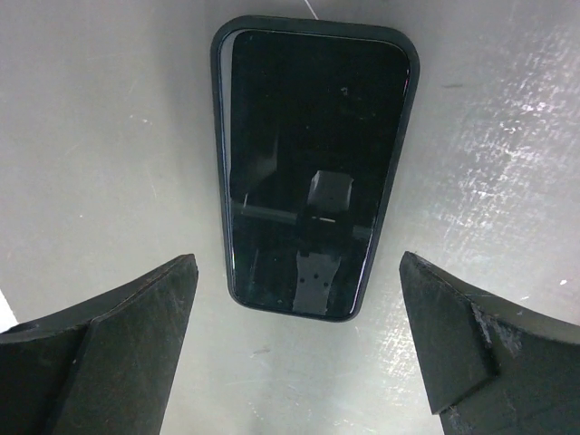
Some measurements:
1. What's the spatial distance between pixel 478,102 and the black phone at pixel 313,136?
0.063m
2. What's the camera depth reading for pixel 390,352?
That's 0.228m.
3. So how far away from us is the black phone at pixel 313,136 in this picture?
Roughly 0.141m from the viewpoint.
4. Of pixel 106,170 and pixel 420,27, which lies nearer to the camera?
Closer: pixel 420,27
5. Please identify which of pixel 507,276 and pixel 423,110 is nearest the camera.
Pixel 423,110.
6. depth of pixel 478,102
Its depth is about 0.130m.
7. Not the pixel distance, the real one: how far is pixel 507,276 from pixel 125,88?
Roughly 0.200m.
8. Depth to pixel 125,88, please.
Approximately 0.152m.
